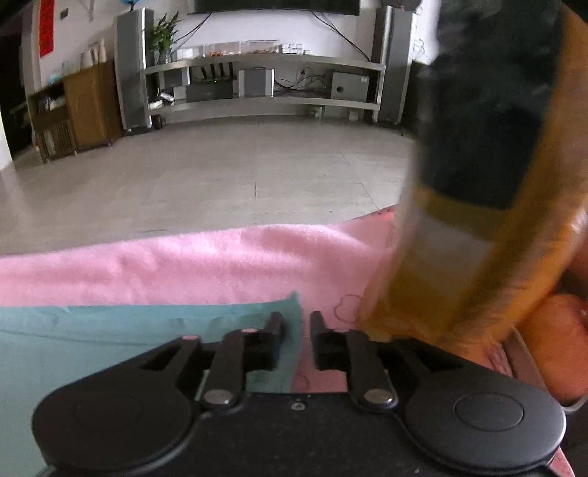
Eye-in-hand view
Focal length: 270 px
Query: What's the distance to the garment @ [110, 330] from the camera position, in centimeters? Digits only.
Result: 16.3
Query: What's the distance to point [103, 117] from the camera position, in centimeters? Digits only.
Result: 134.2
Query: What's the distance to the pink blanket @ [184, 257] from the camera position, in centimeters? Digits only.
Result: 22.1
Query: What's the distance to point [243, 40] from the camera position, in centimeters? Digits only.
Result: 145.2
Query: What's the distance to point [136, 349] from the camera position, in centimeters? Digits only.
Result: 15.6
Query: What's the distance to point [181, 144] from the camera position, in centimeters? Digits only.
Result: 143.6
